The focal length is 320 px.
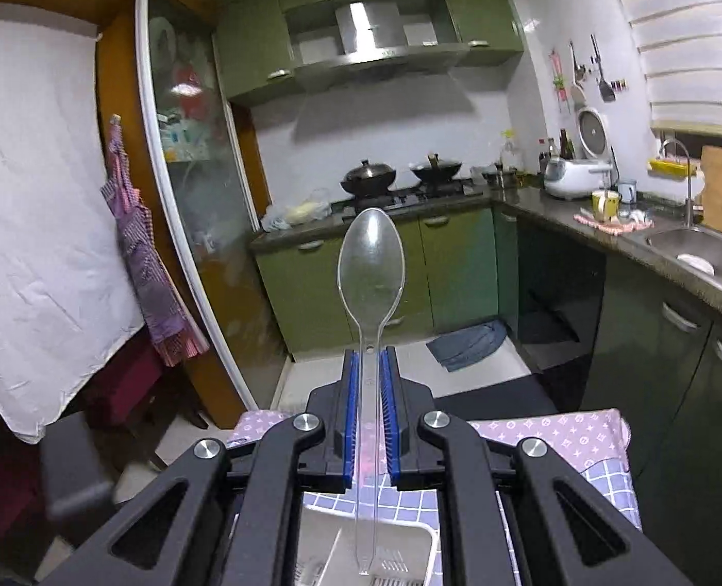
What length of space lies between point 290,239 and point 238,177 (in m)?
0.503

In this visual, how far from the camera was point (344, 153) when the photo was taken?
190.2cm

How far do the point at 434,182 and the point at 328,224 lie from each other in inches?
25.08

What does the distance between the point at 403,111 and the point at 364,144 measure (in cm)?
34.2

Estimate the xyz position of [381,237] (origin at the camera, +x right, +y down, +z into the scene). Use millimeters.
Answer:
(10, -27, 153)

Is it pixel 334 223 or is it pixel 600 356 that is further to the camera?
pixel 334 223

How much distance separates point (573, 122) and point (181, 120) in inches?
75.72

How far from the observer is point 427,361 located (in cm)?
170.3

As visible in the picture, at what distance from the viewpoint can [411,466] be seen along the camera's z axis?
0.222 ft

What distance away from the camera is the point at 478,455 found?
64mm

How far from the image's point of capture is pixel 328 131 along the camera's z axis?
6.052 ft

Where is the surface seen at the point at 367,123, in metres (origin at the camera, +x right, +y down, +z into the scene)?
(0.038, -1.079, 1.826)

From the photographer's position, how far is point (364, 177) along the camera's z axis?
1.618m

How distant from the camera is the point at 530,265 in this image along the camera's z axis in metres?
1.215

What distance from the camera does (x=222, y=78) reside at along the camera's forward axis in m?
1.362

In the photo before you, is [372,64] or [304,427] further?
[372,64]
